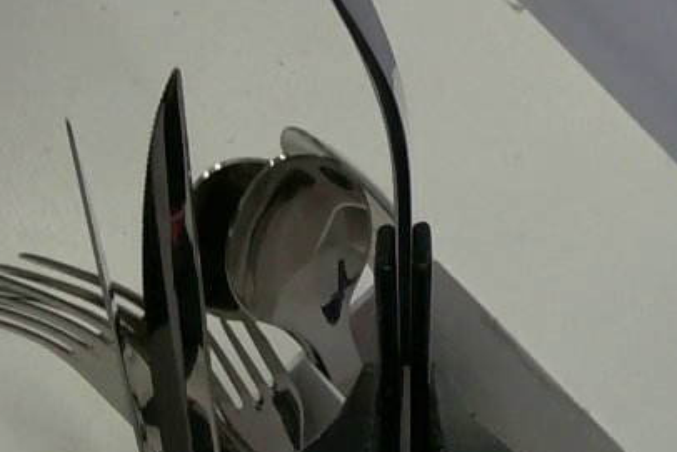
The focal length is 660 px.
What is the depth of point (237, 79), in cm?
39.9
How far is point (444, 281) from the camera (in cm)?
20.5
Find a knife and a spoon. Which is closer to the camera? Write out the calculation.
Knife: pixel (169, 277), depth ≈ 12.9 cm
Spoon: pixel (297, 247), depth ≈ 15.7 cm
Comparison: 12.9 < 15.7
Closer to the camera: knife
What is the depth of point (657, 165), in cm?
47.1
